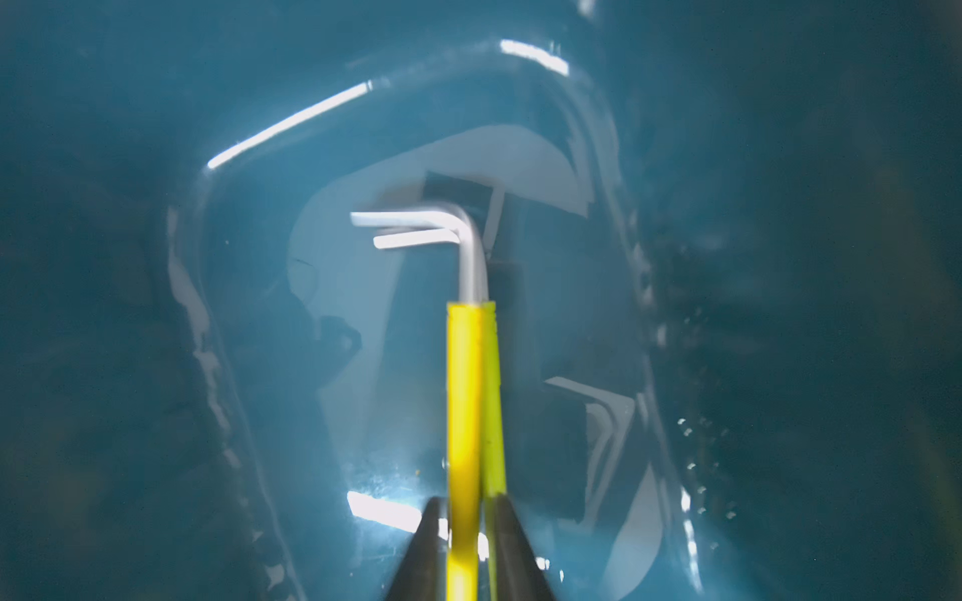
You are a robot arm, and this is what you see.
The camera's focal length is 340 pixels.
Distance and direction, both horizontal and vertical, from the gripper's aim to the box @ (156, 312)? No need to be exact. left by 9 centimeters; up by 4 centimeters
Tell me the along-axis distance from the gripper's tips to the box @ (156, 312). No need to be exact. 3 centimeters
